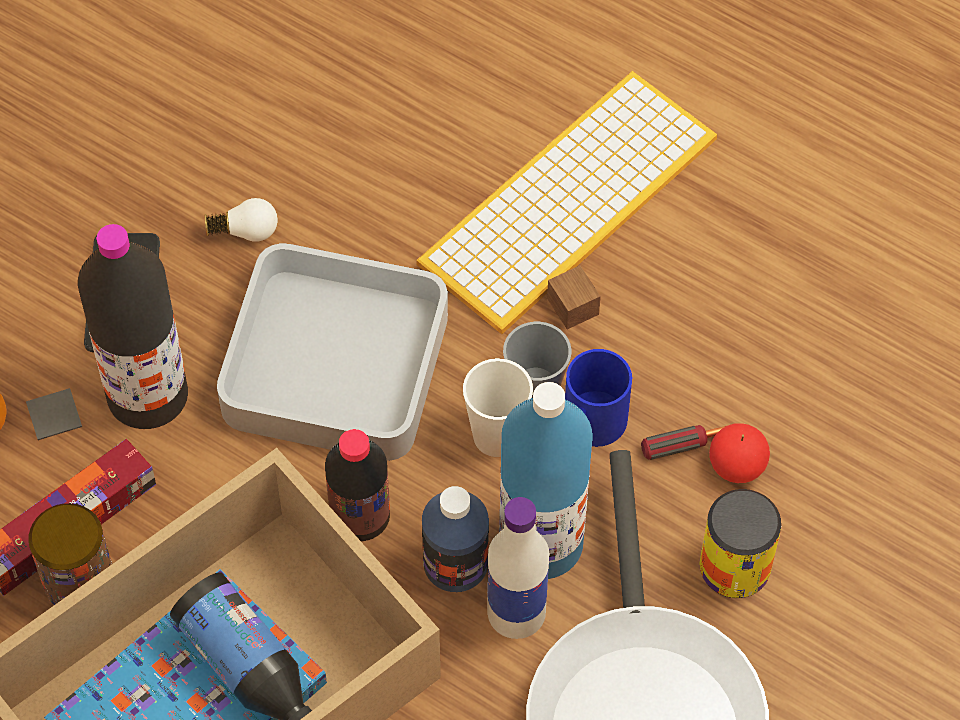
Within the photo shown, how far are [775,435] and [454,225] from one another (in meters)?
0.44

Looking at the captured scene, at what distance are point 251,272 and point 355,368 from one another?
6.76 inches

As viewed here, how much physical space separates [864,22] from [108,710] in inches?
47.42

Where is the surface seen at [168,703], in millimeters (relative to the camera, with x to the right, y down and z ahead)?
(-310, 342, 2539)

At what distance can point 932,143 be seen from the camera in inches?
114.85

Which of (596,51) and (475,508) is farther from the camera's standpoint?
(596,51)

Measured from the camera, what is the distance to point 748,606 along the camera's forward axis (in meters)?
2.63

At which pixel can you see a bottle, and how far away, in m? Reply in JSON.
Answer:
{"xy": [549, 470], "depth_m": 2.437}

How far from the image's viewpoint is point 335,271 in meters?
2.80

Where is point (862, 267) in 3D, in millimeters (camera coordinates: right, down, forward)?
(425, -103, 2833)

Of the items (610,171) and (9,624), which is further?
(610,171)

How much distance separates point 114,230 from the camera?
248.5cm

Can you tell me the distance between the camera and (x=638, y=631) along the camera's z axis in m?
2.59

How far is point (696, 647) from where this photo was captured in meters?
2.58

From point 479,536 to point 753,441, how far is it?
318 millimetres

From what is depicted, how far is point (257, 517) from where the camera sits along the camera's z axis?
263.9 cm

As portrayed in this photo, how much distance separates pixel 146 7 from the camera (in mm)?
3012

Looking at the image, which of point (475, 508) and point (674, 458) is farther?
point (674, 458)
